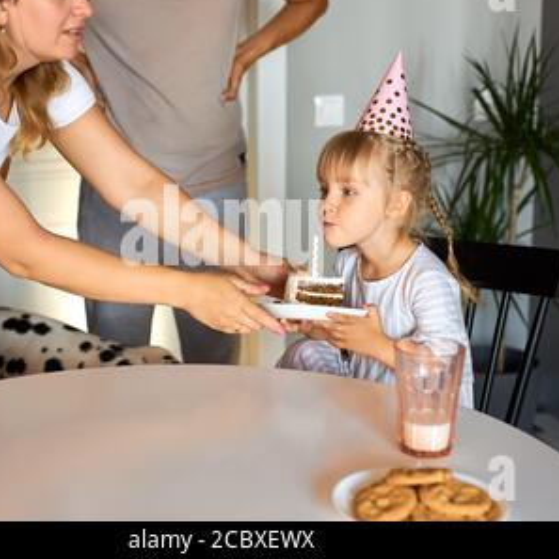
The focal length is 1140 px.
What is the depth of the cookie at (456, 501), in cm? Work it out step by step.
Edges: (419, 500), (495, 501)
Actual size ≈ 8.2 cm
Size in pixels = √((495 − 419)² + (501 − 500)²) = 76 px
Distance = focal length × actual size / size in pixels = 1140 × 8.2 / 76 = 123.0 cm
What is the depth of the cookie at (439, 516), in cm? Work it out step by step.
Edges: (411, 514), (503, 512)
Actual size ≈ 9.8 cm
Size in pixels = √((503 − 411)² + (514 − 512)²) = 92 px
Distance = focal length × actual size / size in pixels = 1140 × 9.8 / 92 = 121.4 cm
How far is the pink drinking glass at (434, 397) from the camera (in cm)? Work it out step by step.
Edges: (435, 338), (435, 457)
Actual size ≈ 14.8 cm
Size in pixels = 457 − 338 = 119 px
Distance = focal length × actual size / size in pixels = 1140 × 14.8 / 119 = 141.8 cm
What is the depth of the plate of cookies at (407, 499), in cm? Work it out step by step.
Edges: (332, 502), (504, 503)
Actual size ≈ 18.6 cm
Size in pixels = √((504 − 332)² + (503 − 502)²) = 172 px
Distance = focal length × actual size / size in pixels = 1140 × 18.6 / 172 = 123.3 cm
